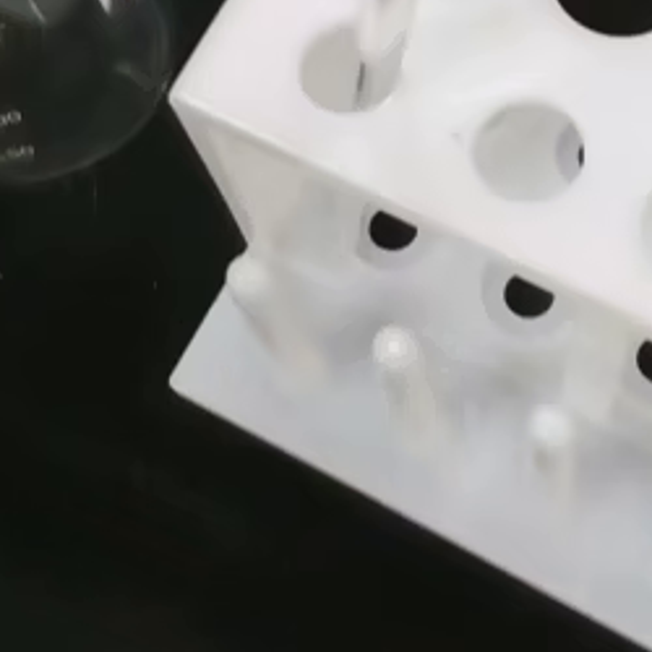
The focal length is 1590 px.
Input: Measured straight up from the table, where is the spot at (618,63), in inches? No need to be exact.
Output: about 3 in
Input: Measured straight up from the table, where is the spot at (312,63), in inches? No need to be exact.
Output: about 3 in
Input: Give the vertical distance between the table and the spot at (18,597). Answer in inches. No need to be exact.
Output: about 0 in
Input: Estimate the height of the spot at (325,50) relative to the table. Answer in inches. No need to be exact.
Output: about 3 in
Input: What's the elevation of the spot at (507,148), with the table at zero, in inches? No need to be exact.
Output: about 3 in
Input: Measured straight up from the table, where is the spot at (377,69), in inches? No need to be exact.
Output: about 3 in
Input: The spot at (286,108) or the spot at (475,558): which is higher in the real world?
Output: the spot at (286,108)
